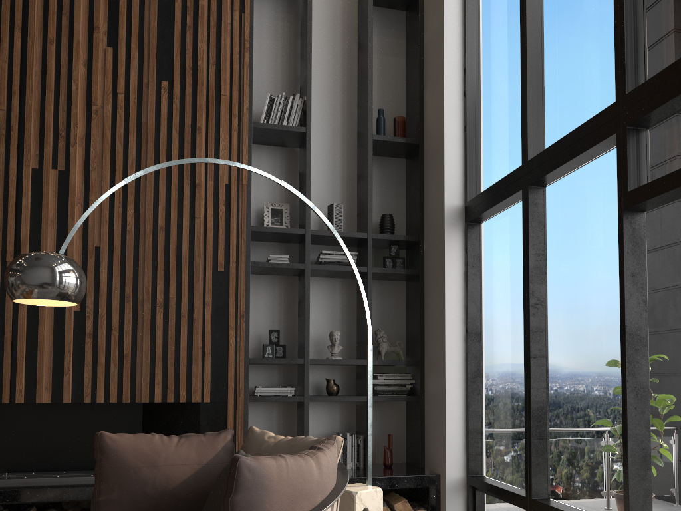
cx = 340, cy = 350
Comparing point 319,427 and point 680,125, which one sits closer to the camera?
point 680,125

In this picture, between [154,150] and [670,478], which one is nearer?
[154,150]

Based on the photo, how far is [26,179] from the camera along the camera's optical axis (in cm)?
397

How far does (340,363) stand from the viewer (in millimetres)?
4597

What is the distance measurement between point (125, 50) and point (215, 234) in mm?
1454

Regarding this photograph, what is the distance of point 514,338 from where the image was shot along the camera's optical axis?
3899 millimetres

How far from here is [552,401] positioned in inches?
136

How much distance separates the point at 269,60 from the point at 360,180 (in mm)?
1277

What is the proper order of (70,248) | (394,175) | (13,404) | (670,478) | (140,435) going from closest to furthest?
(140,435), (70,248), (13,404), (394,175), (670,478)

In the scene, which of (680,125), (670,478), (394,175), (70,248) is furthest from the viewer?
(670,478)

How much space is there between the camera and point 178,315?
4189mm

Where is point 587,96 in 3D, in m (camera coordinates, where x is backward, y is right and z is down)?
(-3.19, 1.35, -1.39)

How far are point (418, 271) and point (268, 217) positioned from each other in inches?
52.3

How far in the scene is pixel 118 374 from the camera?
4.08 metres

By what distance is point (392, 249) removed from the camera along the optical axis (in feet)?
15.9

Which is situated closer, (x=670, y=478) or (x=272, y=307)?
(x=272, y=307)

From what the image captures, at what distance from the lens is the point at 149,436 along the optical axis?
3166mm

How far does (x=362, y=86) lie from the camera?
4.92 meters

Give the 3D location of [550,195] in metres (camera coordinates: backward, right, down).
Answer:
(-3.52, 1.27, -0.94)

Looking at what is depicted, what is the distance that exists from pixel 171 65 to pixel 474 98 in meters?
2.28

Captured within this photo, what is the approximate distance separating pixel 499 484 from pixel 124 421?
283 centimetres

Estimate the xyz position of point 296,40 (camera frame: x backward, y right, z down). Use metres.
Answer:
(-4.99, -0.37, -2.66)

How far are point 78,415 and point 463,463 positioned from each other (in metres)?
2.93
